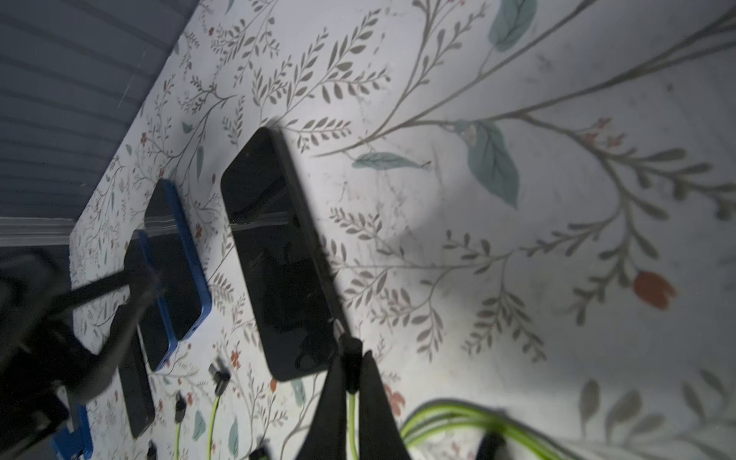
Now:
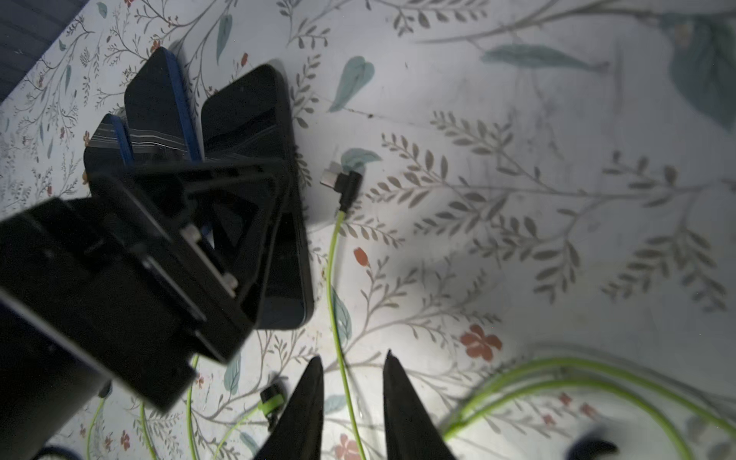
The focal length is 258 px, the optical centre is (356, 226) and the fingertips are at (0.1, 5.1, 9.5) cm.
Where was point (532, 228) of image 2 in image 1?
[407, 298]
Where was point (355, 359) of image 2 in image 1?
[305, 423]
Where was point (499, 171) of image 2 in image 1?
[378, 252]
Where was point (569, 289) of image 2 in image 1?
[439, 348]
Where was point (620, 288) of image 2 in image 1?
[473, 345]
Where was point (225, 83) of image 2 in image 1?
[204, 196]
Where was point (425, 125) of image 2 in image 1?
[327, 220]
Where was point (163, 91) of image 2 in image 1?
[167, 209]
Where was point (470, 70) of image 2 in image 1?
[347, 175]
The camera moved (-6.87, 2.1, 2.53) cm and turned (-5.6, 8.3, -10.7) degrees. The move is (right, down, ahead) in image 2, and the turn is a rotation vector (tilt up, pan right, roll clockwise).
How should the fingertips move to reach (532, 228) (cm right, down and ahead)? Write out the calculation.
Same point in image 1: (407, 298)
Lens distortion: small
Corrected for the turn = (407, 298) rotated by (5.6, -8.3, 10.7) degrees = (357, 275)
Shift in x = 357 - 532 = -175 px
Pixels from centre = 357 - 356 = 1 px
Depth = (focal length * move right - pixels from centre * move ahead) / shift = (258 * (-6.87) - 1 * 2.53) / (-175) = (-1772.46 - 2.53) / (-175) = -1774.99 / (-175) = 10.1 cm
Right of the camera = (x - centre x) * depth / focal length = (532 - 356) * 10.1 / 258 = 6.9 cm
Down from the camera = (y - centre y) * depth / focal length = (228 - 226) * 10.1 / 258 = 0.1 cm
Offset = (right, down, depth) - fingertips = (6.9, 0.1, 10.1) - (0.1, 5.1, 9.5) = (6.8, -5.0, 0.6) cm
Is that point where the fingertips would close? no
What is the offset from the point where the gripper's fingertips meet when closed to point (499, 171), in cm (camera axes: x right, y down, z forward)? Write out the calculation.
Same point in image 1: (378, 252)
Lens distortion: small
Corrected for the turn = (378, 252) rotated by (5.6, -8.3, 10.7) degrees = (338, 227)
Shift in x = 338 - 499 = -161 px
Pixels from centre = 338 - 356 = -18 px
Depth = (focal length * move right - pixels from centre * move ahead) / shift = (258 * (-6.87) - (-18) * 2.53) / (-161) = (-1772.46 - (-45.54)) / (-161) = -1726.92 / (-161) = 10.7 cm
Right of the camera ≈ 5.9 cm
Down from the camera ≈ -2.1 cm
Offset = (right, down, depth) - fingertips = (5.9, -2.1, 10.7) - (0.1, 5.1, 9.5) = (5.8, -7.2, 1.2) cm
Is that point where the fingertips would close? no
